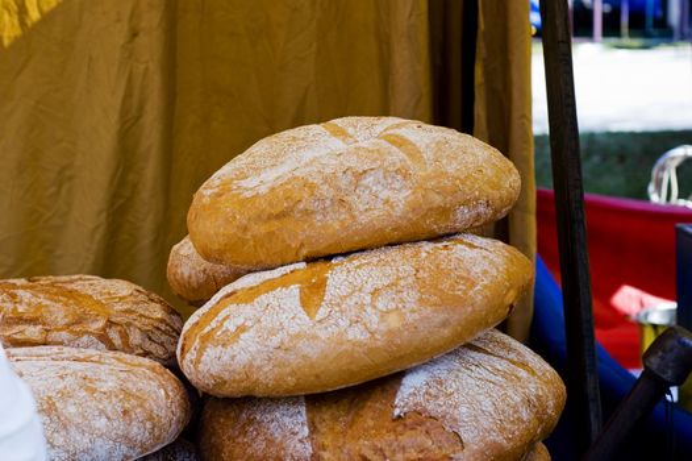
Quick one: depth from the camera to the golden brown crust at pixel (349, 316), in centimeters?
About 138.6 centimeters from the camera.
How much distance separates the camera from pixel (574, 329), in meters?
It's roughly 1.731 meters from the lens.
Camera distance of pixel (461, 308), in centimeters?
It's about 140.3 centimeters away.
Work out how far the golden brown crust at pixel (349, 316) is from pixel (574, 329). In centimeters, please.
Approximately 43.4 centimeters.
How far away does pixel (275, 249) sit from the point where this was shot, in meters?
About 1.457 meters from the camera.
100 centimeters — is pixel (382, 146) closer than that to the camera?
no
